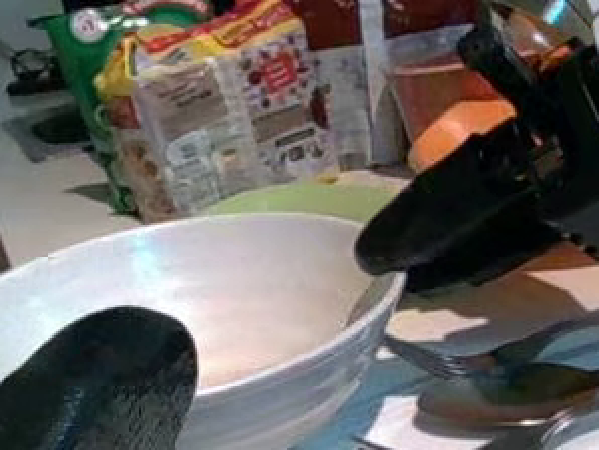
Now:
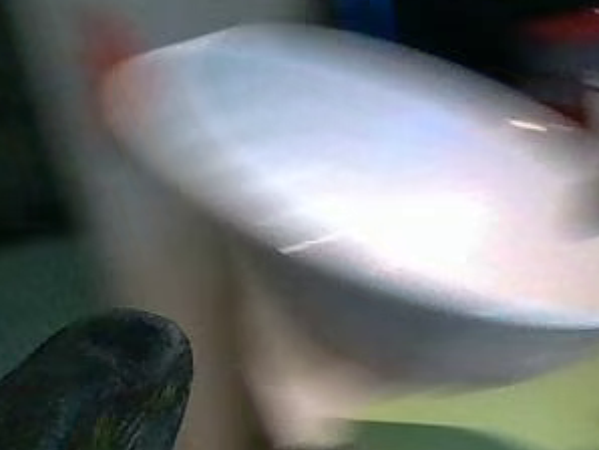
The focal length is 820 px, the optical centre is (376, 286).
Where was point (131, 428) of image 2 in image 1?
on the gripper
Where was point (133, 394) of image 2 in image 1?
on the gripper
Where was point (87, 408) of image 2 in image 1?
on the gripper
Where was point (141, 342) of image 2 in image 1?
on the gripper
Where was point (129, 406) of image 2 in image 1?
on the gripper
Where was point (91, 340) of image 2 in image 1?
on the gripper
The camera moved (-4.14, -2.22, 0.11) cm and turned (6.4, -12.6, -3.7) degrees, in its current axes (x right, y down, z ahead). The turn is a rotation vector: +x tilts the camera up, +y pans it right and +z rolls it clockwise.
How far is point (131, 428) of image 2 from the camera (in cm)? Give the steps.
Same point in image 1: it moves with the camera, so can't triangulate
Depth: about 7.8 cm
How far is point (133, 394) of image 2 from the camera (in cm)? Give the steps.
Same point in image 1: it moves with the camera, so can't triangulate
Depth: about 7.7 cm
